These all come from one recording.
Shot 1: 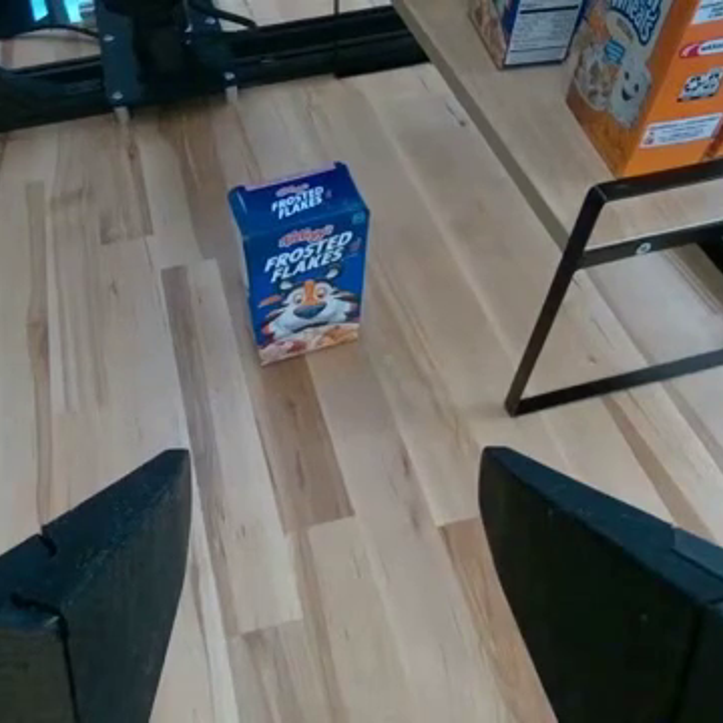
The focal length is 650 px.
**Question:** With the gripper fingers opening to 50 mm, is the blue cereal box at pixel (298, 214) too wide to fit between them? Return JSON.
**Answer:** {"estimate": true}

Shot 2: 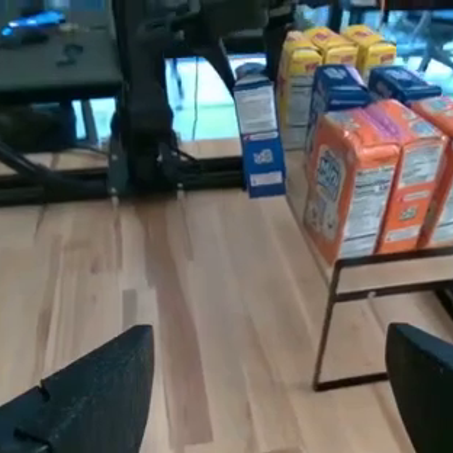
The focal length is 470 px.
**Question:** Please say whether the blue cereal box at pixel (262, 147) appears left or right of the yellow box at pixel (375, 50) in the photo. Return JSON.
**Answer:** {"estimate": "left"}

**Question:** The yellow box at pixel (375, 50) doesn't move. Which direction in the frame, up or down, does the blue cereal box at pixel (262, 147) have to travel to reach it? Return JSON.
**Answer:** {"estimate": "up"}

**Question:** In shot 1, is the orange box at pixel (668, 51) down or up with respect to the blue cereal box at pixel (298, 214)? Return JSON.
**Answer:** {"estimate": "up"}

